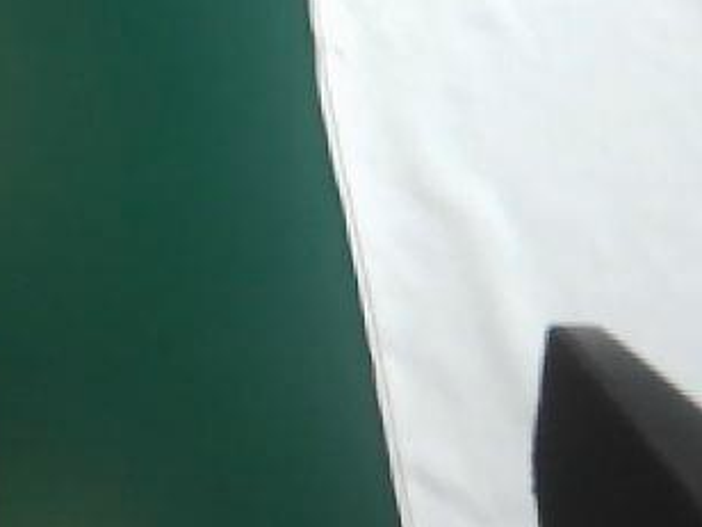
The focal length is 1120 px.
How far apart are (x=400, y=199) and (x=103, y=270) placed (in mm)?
119

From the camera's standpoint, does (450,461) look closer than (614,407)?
No

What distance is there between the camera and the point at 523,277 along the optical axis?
422mm

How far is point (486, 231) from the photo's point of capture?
427 millimetres

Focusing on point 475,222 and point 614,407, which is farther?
point 475,222

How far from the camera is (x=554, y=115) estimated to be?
1.426 ft

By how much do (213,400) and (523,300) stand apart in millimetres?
119

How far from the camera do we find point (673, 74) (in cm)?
43.3

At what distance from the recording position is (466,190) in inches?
17.00

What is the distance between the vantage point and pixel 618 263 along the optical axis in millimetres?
419

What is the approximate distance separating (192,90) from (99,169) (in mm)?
50

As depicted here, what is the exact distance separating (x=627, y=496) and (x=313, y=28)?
37.5cm

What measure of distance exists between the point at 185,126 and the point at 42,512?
6.12 inches

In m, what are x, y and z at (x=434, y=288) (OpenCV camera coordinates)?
(0.030, 0.009, 0.425)

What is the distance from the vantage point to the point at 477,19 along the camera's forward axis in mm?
448

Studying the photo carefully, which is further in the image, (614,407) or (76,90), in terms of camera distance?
(76,90)

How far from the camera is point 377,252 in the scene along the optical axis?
43.0cm

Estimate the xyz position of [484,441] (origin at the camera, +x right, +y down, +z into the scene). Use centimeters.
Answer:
(4.6, 6.1, 41.0)

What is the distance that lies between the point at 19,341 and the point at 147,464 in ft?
0.232

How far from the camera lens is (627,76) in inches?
17.12

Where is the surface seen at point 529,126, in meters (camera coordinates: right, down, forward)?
(0.068, -0.052, 0.435)
